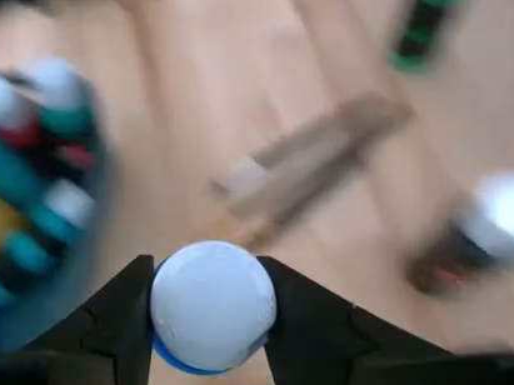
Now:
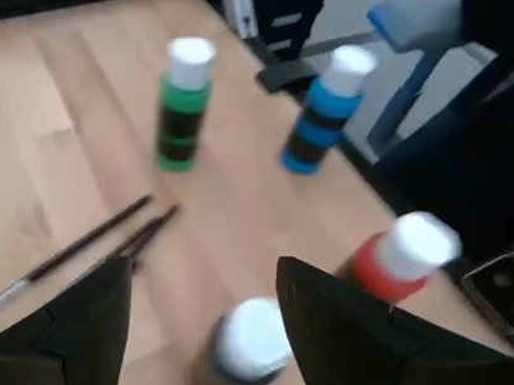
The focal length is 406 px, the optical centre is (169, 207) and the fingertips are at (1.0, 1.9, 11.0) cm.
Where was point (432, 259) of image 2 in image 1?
out of view
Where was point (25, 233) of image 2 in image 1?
[254, 121]
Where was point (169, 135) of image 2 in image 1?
[410, 29]
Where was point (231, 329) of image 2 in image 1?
[482, 207]
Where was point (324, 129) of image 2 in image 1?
out of view
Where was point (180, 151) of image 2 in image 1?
[421, 49]
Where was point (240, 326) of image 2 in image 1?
[494, 203]
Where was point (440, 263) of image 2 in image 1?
out of view
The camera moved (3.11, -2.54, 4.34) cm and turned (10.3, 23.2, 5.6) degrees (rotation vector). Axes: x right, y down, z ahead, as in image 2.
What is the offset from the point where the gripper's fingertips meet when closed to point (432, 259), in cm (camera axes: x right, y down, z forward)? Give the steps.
In image 1: out of view, so can't triangulate
Depth by eye ≈ 18.1 cm
Right of the camera = (x − centre x) × depth ÷ focal length = (432 − 169) × 18.1 ÷ 406 = 11.7 cm
Down from the camera = (y − centre y) × depth ÷ focal length = (259 − 207) × 18.1 ÷ 406 = 2.3 cm
From the fingertips = (right, down, depth) − fingertips = (11.7, 2.3, 18.1) − (1.0, 1.9, 11.0) = (10.7, 0.4, 7.1) cm
If I closed now, would that point be between the fingertips? no
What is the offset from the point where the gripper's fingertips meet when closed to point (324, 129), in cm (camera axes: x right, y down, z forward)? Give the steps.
In image 1: out of view, so can't triangulate
Depth by eye ≈ 28.6 cm
Right of the camera = (x − centre x) × depth ÷ focal length = (324 − 169) × 28.6 ÷ 406 = 10.9 cm
Down from the camera = (y − centre y) × depth ÷ focal length = (129 − 207) × 28.6 ÷ 406 = -5.5 cm
From the fingertips = (right, down, depth) − fingertips = (10.9, -5.5, 28.6) − (1.0, 1.9, 11.0) = (9.9, -7.4, 17.6) cm
If I closed now, would that point be between the fingertips? no
